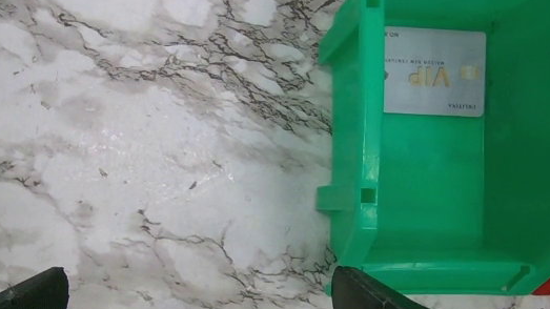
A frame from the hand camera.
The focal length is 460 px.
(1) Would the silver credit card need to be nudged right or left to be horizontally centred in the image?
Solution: Left.
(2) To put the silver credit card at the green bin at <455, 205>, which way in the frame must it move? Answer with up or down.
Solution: Down.
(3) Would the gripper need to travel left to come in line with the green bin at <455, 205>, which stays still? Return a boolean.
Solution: False
